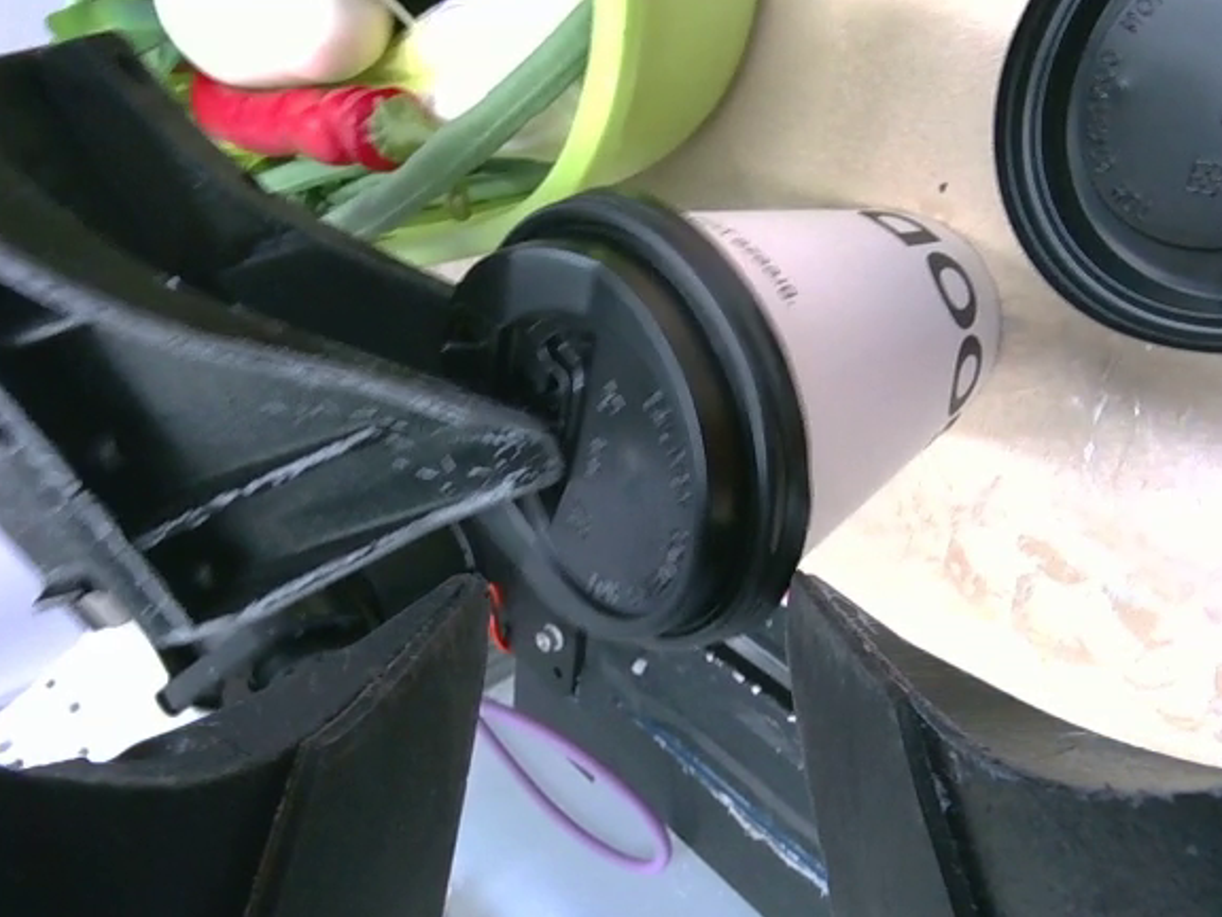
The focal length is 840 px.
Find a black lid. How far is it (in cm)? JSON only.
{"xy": [609, 321], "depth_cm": 13.6}
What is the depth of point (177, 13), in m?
0.306
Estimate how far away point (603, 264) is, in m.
0.134
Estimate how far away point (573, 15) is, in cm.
18.5
